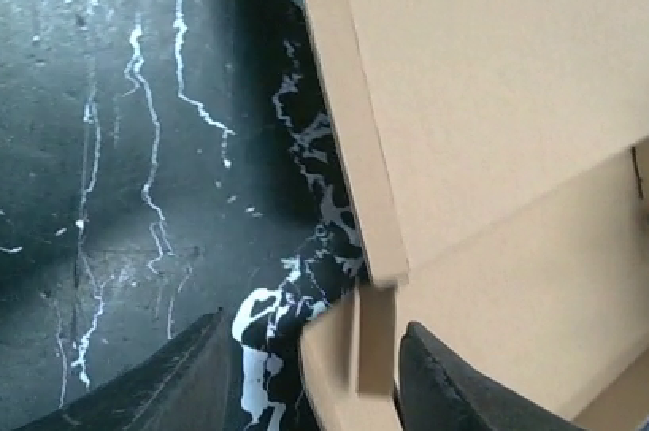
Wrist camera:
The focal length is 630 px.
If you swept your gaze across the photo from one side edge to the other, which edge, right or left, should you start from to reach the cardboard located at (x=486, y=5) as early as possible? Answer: right
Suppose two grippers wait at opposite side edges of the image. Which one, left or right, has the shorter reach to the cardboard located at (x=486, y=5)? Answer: right
